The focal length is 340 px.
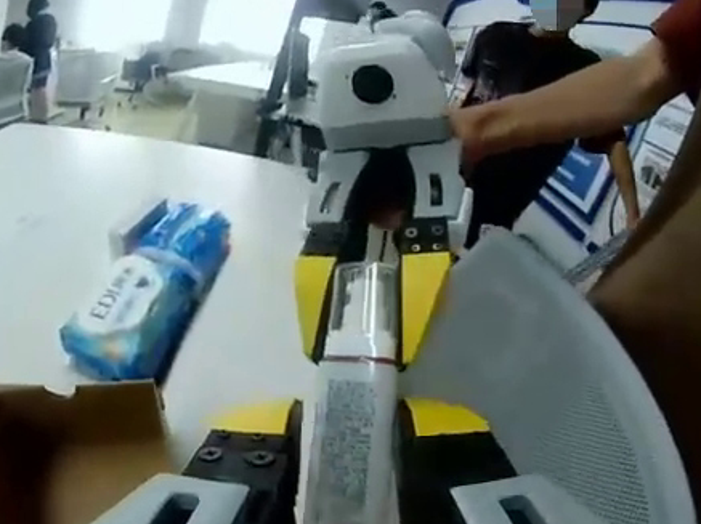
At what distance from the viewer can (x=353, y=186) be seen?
0.184 meters

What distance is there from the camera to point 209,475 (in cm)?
6.4

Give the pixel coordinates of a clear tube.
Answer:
[352,422]

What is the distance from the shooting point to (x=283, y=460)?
0.073 m

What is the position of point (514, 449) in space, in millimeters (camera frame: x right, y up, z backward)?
(147, -168, -246)

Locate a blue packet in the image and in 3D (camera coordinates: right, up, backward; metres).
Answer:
(148, 292), at (-0.192, -0.030, -0.283)

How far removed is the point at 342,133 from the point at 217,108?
2296 mm

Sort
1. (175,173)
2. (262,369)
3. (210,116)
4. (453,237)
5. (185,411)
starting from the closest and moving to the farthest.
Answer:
(453,237), (185,411), (262,369), (175,173), (210,116)

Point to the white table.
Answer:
[23, 229]

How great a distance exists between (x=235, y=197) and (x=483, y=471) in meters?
0.638

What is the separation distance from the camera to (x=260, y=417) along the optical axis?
0.305ft

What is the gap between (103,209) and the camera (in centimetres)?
46.3

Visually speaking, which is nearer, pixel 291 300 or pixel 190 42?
pixel 291 300

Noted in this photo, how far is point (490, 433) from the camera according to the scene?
0.261 feet

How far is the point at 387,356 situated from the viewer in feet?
0.389

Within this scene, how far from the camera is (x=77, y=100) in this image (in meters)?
2.252

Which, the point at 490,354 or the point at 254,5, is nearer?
the point at 490,354

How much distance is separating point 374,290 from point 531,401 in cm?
22.5

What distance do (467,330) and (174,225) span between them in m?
0.375

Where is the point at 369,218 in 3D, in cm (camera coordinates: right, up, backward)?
(1.2, 2.6, -20.2)
